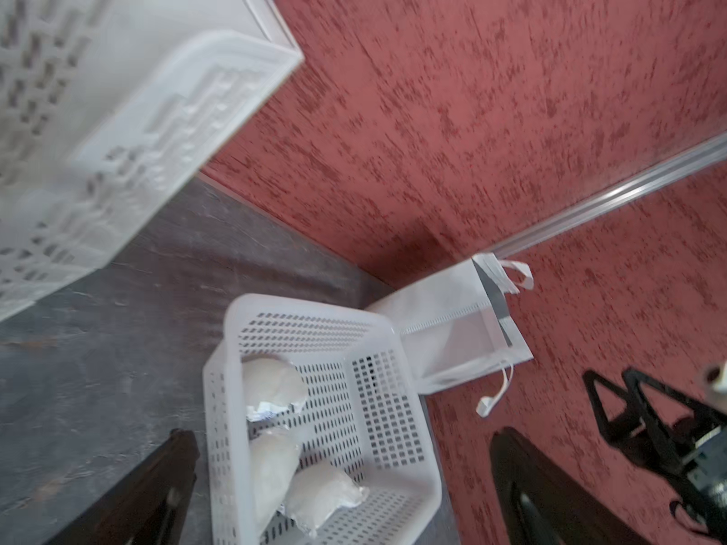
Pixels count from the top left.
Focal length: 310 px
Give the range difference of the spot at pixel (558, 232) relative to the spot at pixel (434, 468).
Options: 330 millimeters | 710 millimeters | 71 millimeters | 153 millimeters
330 millimeters
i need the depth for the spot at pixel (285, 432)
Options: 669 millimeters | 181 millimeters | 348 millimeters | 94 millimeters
348 millimeters
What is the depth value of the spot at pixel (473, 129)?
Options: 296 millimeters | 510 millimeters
510 millimeters
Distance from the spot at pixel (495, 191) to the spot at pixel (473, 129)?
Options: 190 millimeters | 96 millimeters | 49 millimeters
190 millimeters
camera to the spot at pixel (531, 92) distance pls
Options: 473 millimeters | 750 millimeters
473 millimeters
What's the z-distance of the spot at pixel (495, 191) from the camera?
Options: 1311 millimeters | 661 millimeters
661 millimeters
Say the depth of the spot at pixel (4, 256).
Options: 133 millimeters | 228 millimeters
133 millimeters
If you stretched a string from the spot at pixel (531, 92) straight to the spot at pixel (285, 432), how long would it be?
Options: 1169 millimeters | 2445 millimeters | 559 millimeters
559 millimeters
